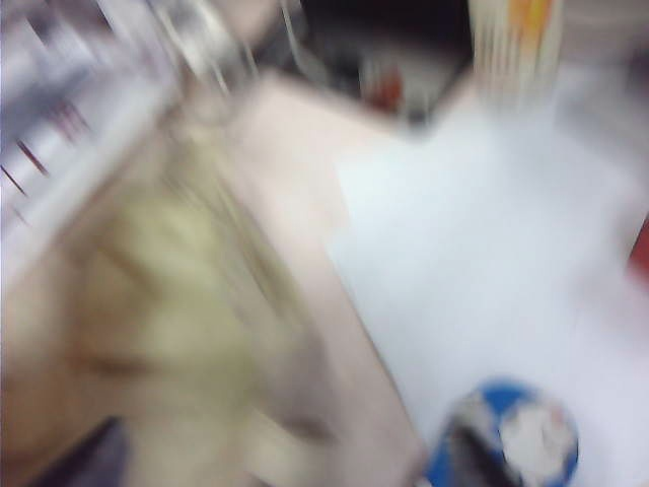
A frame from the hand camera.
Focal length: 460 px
<question>how far is point [211, 172] from point [530, 440] in real life
a) 25 cm b) 37 cm</question>
<answer>b)</answer>
<question>Which lies at the greater depth: point [467, 406] or point [578, 91]?
a) point [578, 91] b) point [467, 406]</question>
<answer>a)</answer>
<question>If you measured from the camera, would point [343, 351] or point [211, 172] be closer?
a) point [343, 351] b) point [211, 172]</question>
<answer>a)</answer>
<question>How far is point [530, 440] from me, looking through this camera?
a) 26 cm b) 17 cm c) 55 cm d) 38 cm</question>
<answer>a)</answer>
<question>How much distance separates the camera from point [131, 154]?
a) 26 cm b) 52 cm</question>
<answer>b)</answer>
<question>Give the depth of point [181, 16] relative to the camera.
a) 29 cm b) 55 cm</question>
<answer>b)</answer>
